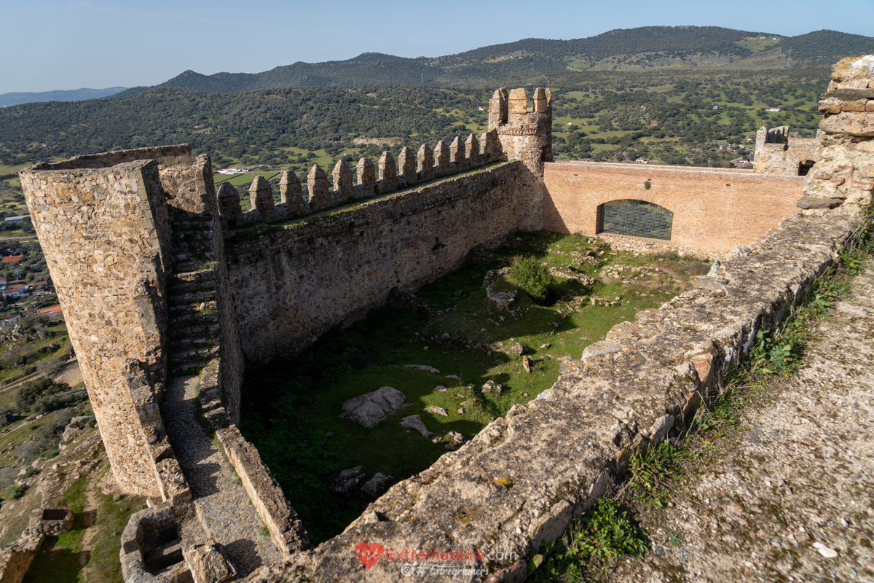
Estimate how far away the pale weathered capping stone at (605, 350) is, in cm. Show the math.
Opposite edges: (581, 358), (624, 347)
True size: about 33.9 cm
Size in pixels = sqrt((624 - 581)^2 + (358 - 347)^2) = 44 px
Focal length: about 500 px
Distance from the camera = focal length * true size / size in pixels = 500 * 33.9 / 44 = 385.2 cm
